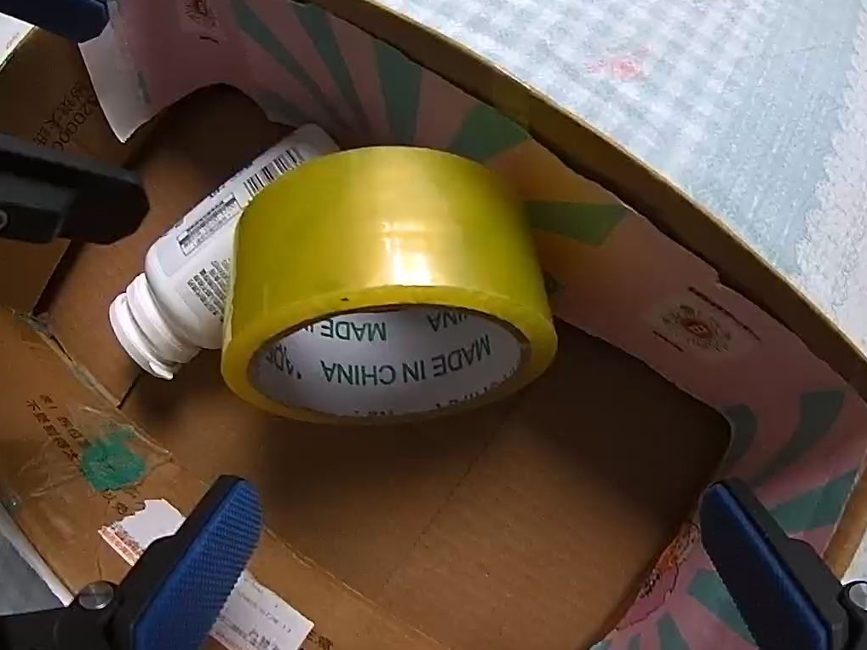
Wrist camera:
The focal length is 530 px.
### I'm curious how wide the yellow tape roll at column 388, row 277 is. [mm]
roughly 77 millimeters

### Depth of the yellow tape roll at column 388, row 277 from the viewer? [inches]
roughly 4.2 inches

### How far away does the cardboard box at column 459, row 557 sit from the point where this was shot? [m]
roughly 0.189 meters

